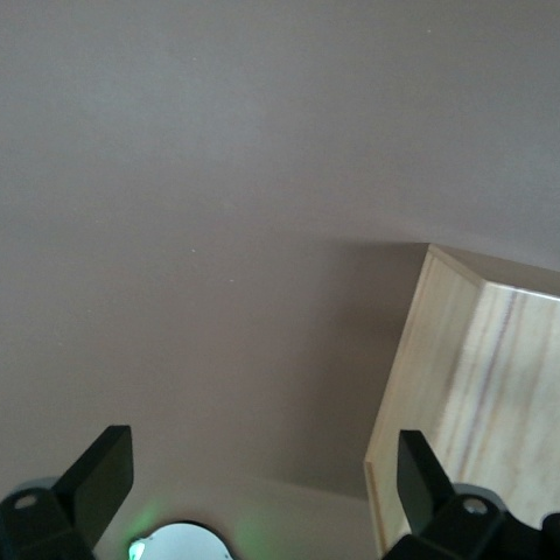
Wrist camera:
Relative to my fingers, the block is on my right.
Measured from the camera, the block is 41.6 centimetres away.
